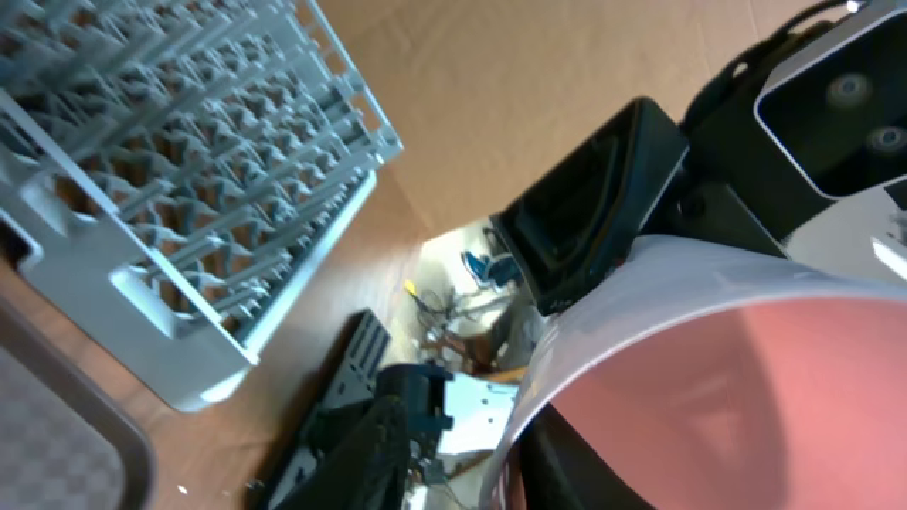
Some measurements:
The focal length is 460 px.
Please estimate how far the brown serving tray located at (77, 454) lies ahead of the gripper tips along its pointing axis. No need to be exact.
Close to 15 centimetres.
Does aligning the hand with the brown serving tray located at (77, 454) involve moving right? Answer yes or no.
No
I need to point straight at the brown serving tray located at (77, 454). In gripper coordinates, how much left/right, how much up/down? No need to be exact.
The gripper should go 26 centimetres left and 18 centimetres down.
